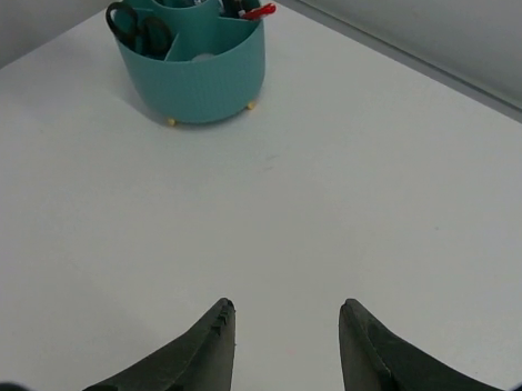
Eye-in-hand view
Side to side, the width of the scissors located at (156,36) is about 0.031 meters.
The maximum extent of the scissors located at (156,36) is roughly 0.068 meters.
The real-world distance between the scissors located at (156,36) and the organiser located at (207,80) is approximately 0.068 meters.
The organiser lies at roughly 0.412 meters from the camera.
